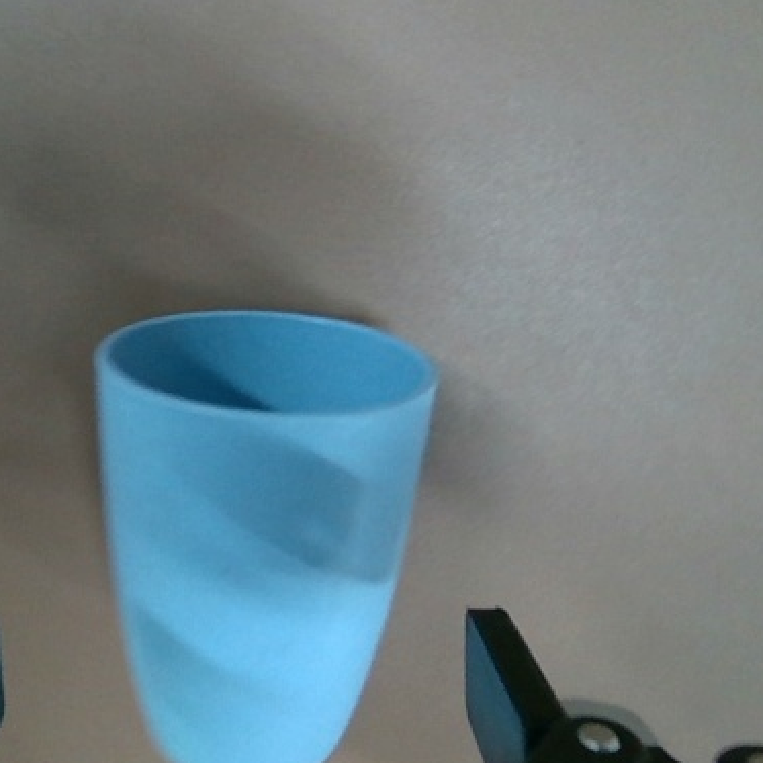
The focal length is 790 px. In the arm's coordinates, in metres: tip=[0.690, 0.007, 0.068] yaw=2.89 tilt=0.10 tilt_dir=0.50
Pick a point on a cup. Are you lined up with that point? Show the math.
Cup: at (264, 543)
Spot straight below the gripper: (235, 626)
Error right in the image: about 0.007 m
Error up in the image: about 0.022 m
Image right, in the arm's axes = (cos(yaw), sin(yaw)) = (cos(2.89), sin(2.89)) = (-0.969, 0.249)
Image up, in the arm's axes = (-sin(yaw), cos(yaw)) = (-0.249, -0.969)
Move = error right * image right + error up * image up = 0.007 * (-0.969, 0.249) + 0.022 * (-0.249, -0.969) = (-0.012, -0.020) m
New position = tip + move = (0.690, 0.007) + (-0.012, -0.020) = (0.678, -0.013) m
Distance to move = sqrt((-0.012)^2 + (-0.020)^2) = 0.023 m
Lined up (within 0.02 m)? 0.023 >= 0.02, so no
